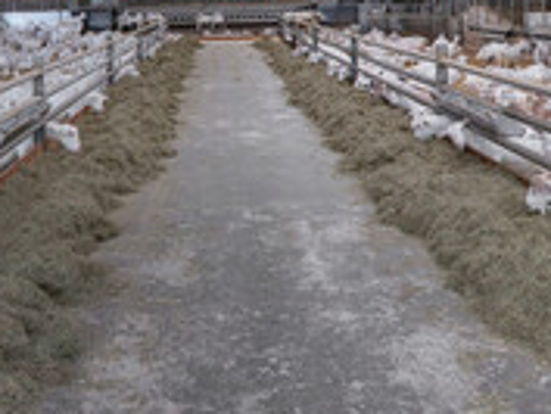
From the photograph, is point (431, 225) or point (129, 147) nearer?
point (431, 225)

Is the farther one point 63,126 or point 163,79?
point 163,79

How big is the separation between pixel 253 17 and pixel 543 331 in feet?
155

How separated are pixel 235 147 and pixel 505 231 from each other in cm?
594

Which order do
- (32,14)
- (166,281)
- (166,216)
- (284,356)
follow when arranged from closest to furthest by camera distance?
(284,356) < (166,281) < (166,216) < (32,14)

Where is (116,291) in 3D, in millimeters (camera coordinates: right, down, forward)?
(-891, 470, 6602)

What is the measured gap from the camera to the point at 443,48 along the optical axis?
21.6 meters

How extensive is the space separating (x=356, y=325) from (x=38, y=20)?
53.9 metres

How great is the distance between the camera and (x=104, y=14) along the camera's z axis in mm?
50905

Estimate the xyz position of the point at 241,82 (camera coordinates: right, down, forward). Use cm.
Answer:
(-64, -234, 2178)

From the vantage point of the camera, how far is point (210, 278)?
6.92 meters

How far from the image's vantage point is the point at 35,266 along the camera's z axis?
646 cm

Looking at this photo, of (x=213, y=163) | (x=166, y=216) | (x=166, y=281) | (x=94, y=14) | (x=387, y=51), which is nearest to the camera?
(x=166, y=281)

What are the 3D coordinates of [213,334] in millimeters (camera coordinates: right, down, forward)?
(-305, 625, 5779)

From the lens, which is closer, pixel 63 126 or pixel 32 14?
pixel 63 126

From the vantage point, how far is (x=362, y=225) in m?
8.38

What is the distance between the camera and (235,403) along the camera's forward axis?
483 cm

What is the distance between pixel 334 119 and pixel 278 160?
2548mm

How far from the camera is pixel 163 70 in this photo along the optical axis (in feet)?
78.0

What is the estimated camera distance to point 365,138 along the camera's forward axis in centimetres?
1203

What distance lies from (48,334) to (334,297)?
165cm

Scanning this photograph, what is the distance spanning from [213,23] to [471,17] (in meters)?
14.4

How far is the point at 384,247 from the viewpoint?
7669 mm
